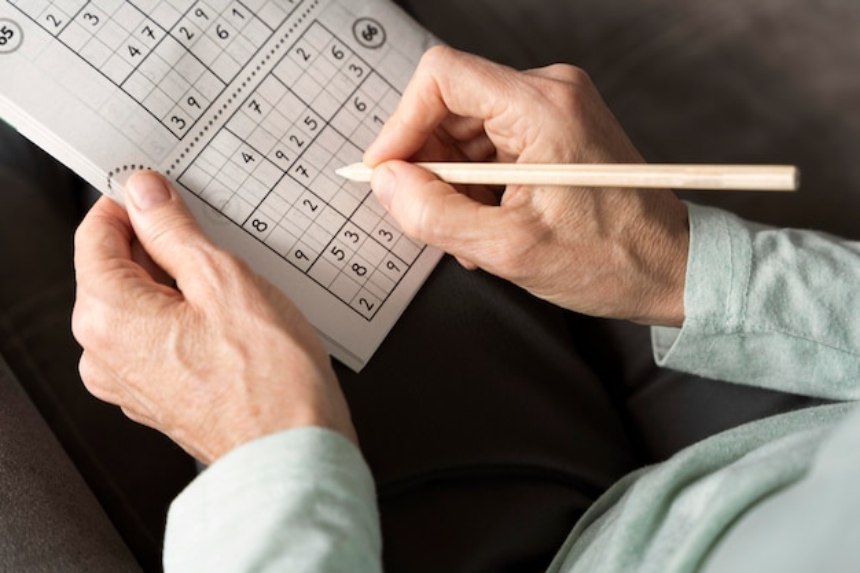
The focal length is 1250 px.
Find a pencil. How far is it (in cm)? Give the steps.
Pixel: (609, 175)
Endpoints: (337, 171), (798, 179)
Size in the image = √((798 - 337)² + (179 - 171)²) = 461 px
Physical size ≈ 17.0 cm
Depth = focal length × physical size / size in the image = 1250 × 17.0 / 461 = 46.1 cm
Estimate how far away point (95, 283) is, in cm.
47.9
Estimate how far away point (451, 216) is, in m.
0.502
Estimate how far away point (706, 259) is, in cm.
53.6
